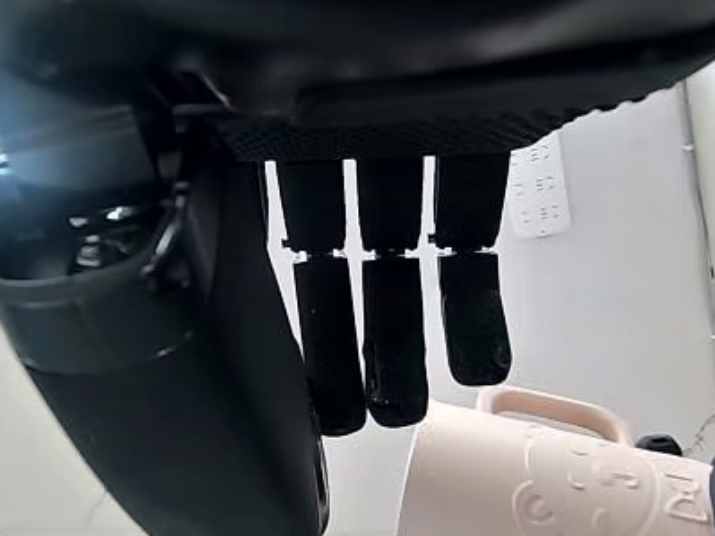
(1) What distance is pixel column 34, row 318 from the camera at in inches? A rough figure will do. Just the number.
Solution: 2
(2) What distance is pixel column 330, row 289 from the camera at in inches? A rough figure will do. Just the number.
Solution: 5
(3) What distance is pixel column 174, row 527 from the camera at in inches? A rough figure will do. Just the number.
Solution: 3
(4) What distance is pixel column 380, row 404 from the camera at in inches? A rough figure will do. Just the number.
Solution: 5
(5) What distance is pixel column 540, row 275 from the camera at in inches? A rough figure will do. Just the number.
Solution: 29
(6) What distance is pixel column 585, row 472 from the camera at in inches? A rough figure will do. Just the number.
Solution: 6
(7) is pixel column 215, row 214 further away than 2 in from cam
Write 1 for yes and 0 for no.
Solution: 1
